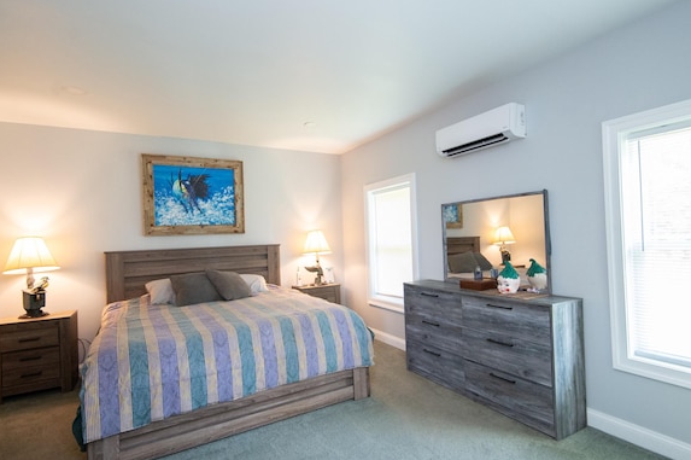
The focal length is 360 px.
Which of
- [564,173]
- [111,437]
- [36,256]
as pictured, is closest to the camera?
[111,437]

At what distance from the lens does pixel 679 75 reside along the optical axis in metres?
2.03

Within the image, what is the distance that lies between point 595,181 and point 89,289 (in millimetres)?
4689

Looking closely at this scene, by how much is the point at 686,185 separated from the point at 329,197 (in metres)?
3.88

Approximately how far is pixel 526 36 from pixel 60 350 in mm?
4487

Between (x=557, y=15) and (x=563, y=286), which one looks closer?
(x=557, y=15)

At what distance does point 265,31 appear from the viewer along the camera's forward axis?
2.20 metres

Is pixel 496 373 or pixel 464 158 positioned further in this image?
pixel 464 158

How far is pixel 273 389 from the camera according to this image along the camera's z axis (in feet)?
8.50

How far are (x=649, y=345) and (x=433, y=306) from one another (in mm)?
1477

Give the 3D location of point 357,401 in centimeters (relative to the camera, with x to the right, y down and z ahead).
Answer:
(10, 138, 291)

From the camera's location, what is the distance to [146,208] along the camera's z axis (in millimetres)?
4114

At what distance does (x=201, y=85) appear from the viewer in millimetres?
2903

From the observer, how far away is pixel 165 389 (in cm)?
220

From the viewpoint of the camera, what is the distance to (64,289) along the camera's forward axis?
12.3 feet

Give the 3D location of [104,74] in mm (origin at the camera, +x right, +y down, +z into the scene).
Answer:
(-1750, -1127, 2655)

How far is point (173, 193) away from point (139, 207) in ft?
1.26

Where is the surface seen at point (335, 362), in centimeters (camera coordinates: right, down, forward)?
(-8, 103, 281)

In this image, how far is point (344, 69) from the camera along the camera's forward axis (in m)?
2.72

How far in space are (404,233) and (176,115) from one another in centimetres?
275

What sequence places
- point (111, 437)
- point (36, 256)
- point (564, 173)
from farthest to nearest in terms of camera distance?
point (36, 256), point (564, 173), point (111, 437)

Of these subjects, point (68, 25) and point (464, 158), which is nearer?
point (68, 25)

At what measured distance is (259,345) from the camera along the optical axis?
2.55 meters
